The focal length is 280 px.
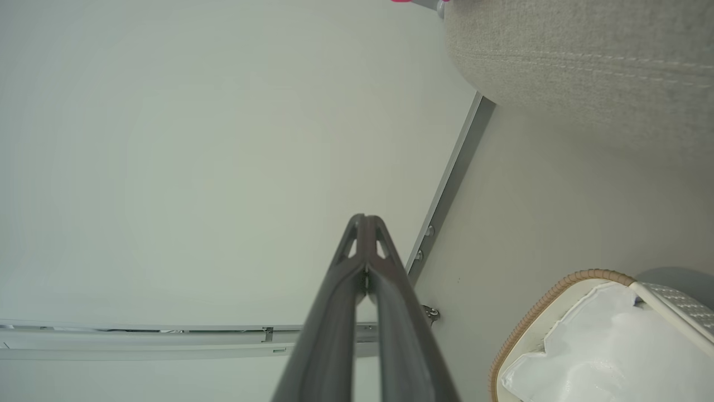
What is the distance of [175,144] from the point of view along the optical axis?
21.67 inches

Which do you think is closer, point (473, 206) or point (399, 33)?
point (399, 33)

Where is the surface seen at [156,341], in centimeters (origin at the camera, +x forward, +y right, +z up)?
(71.2, -54.4, -37.9)

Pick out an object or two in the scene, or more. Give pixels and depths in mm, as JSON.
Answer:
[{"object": "basket", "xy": [602, 343], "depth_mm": 323}]

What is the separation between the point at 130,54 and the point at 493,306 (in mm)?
887

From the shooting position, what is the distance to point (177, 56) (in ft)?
1.572

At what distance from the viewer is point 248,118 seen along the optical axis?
554mm

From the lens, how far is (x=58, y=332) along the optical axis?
0.641 metres

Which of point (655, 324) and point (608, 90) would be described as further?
point (655, 324)

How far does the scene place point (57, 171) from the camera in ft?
1.686

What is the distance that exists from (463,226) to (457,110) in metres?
0.307

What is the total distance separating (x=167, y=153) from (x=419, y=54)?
55.1cm

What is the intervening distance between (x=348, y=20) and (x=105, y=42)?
429 millimetres

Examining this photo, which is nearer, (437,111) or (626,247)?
(626,247)

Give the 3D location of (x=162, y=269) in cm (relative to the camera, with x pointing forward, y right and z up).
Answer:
(67.7, -49.6, -17.2)

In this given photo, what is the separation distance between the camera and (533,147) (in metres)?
0.559

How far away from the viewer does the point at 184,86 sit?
505 mm

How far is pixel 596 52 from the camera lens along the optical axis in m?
0.154
